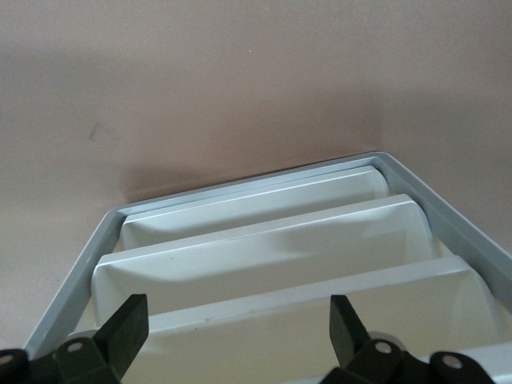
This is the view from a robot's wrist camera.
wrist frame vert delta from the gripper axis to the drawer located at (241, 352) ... Down: 4.3 cm.
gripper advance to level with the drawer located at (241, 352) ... 3.3 cm.
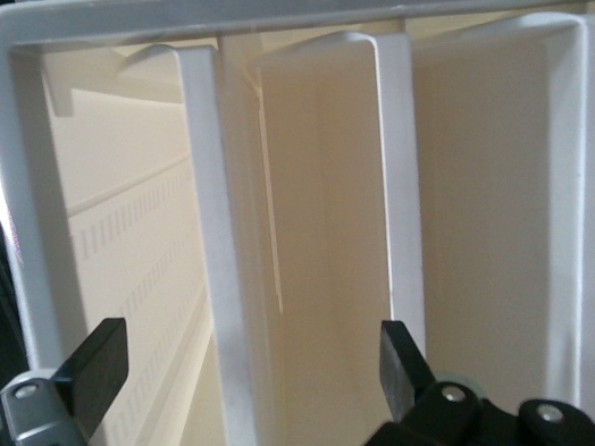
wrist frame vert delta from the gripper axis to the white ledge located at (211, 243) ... Up: 4.0 cm.
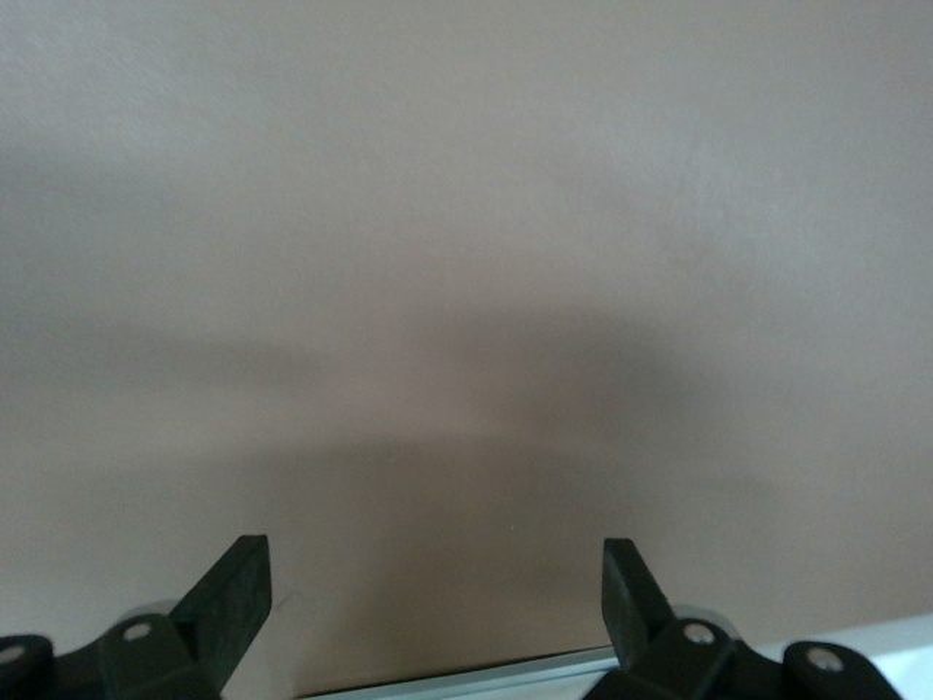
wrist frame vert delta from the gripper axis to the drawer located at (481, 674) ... Down: 19.0 cm.
